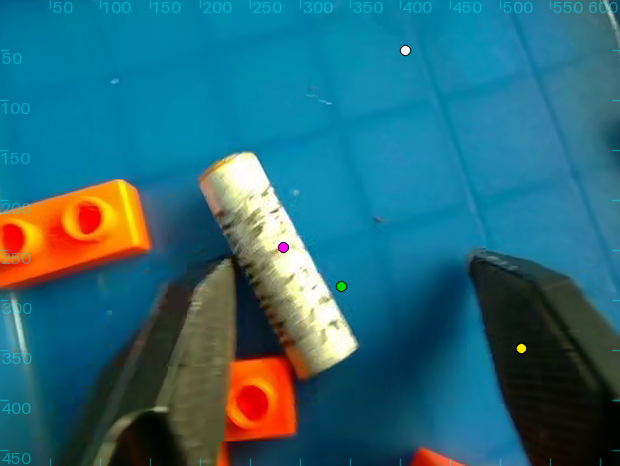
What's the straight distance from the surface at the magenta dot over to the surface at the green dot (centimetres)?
1.9cm.
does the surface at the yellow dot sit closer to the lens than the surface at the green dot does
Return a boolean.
True
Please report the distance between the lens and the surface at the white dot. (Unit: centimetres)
11.3cm.
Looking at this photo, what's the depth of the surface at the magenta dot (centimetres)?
9.5cm.
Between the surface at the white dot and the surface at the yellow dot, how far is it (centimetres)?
7.4cm.
